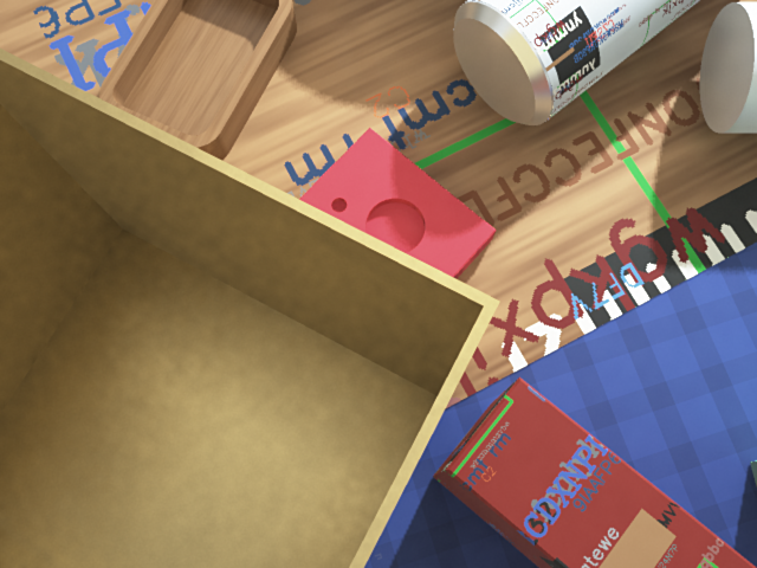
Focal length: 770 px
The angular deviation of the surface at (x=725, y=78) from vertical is 0°.
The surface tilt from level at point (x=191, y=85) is 0°.
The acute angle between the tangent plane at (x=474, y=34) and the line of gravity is 0°.
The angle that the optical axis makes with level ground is 74°.
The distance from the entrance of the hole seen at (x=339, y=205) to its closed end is 0.3 centimeters.
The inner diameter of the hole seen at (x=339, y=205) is 0.6 centimeters.
